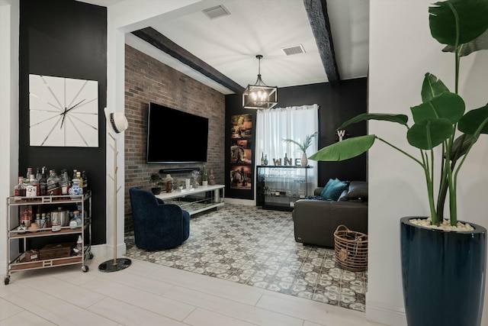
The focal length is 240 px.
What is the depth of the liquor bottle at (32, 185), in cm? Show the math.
Edges: (31, 174), (31, 197)
True size ~ 23.3 cm
Size in the image = 197 - 174 = 23 px
Distance = focal length * true size / size in the image = 240 * 23.3 / 23 = 243.1 cm
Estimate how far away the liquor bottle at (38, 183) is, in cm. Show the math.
Edges: (38, 167), (39, 195)
True size ~ 29.8 cm
Size in the image = sqrt((39 - 38)**2 + (195 - 167)**2) = 28 px
Distance = focal length * true size / size in the image = 240 * 29.8 / 28 = 255.4 cm
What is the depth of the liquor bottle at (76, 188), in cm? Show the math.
Edges: (75, 178), (75, 199)
True size ~ 21.8 cm
Size in the image = 199 - 178 = 21 px
Distance = focal length * true size / size in the image = 240 * 21.8 / 21 = 249.1 cm
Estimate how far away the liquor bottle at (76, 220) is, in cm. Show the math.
Edges: (75, 210), (75, 228)
True size ~ 19.5 cm
Size in the image = 228 - 210 = 18 px
Distance = focal length * true size / size in the image = 240 * 19.5 / 18 = 260.0 cm
